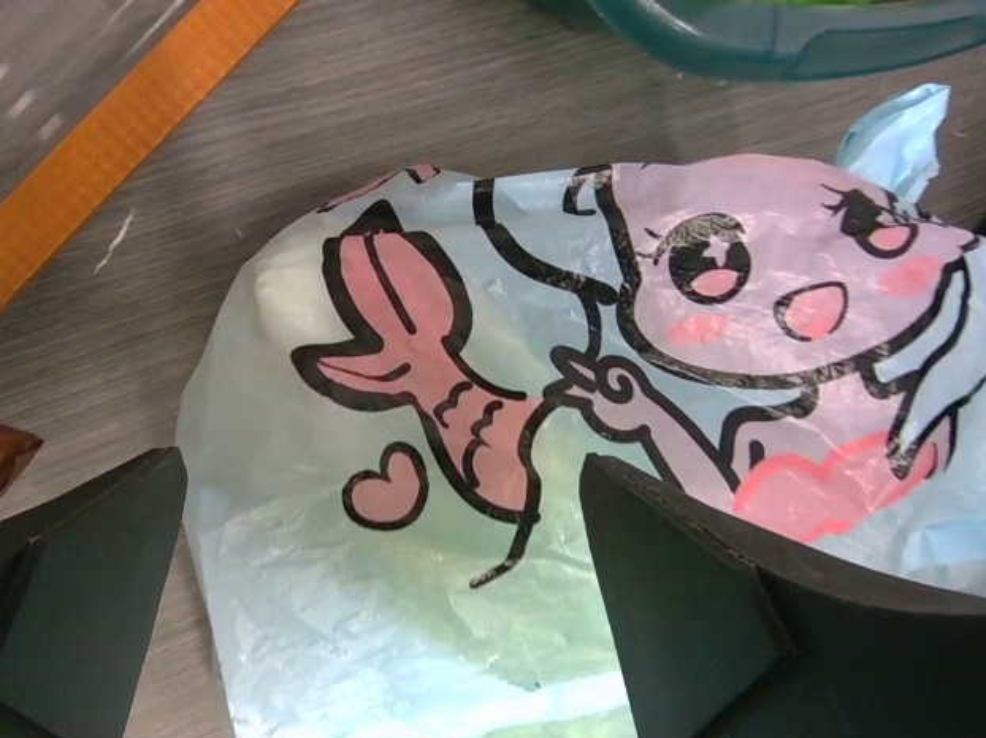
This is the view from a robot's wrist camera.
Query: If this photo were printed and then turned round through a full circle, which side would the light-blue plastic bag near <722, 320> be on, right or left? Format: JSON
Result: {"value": "right"}
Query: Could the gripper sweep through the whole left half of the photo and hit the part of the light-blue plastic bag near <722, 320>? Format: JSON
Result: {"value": "no"}
